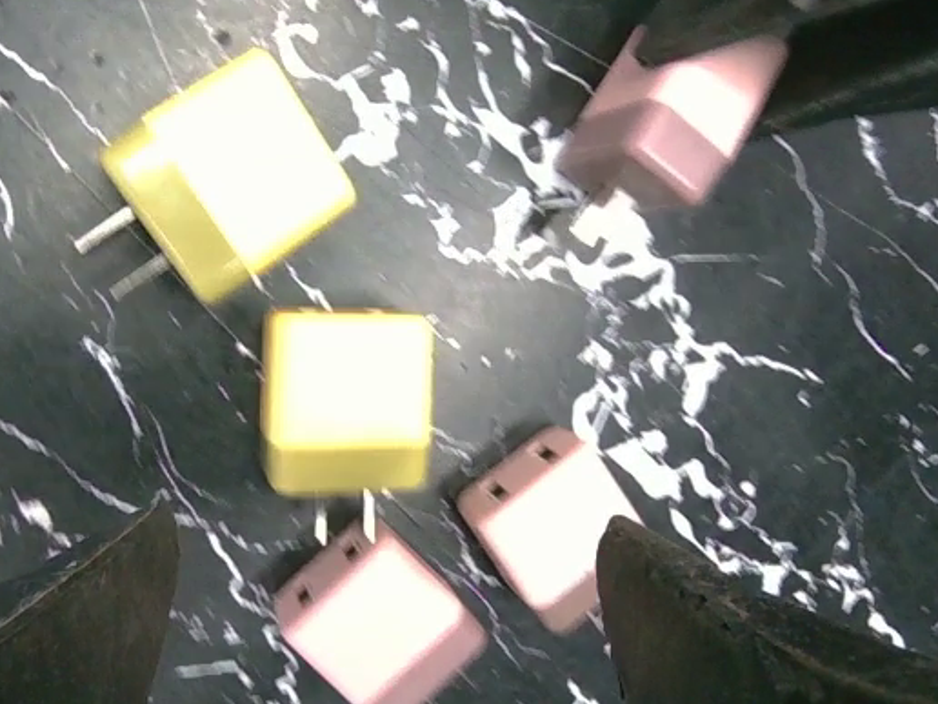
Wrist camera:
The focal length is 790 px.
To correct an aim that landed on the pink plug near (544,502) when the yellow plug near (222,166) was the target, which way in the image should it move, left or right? Left
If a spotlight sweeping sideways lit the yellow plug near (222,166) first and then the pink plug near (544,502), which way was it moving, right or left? Right
